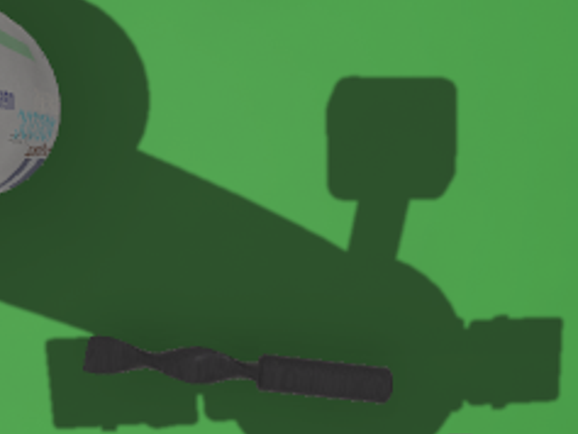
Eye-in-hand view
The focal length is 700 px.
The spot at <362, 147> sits 8.6 in from the camera.
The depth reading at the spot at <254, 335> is 8.6 in.
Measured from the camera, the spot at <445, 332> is 8.8 in away.
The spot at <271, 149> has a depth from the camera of 8.5 in.
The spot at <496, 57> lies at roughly 8.6 in from the camera.
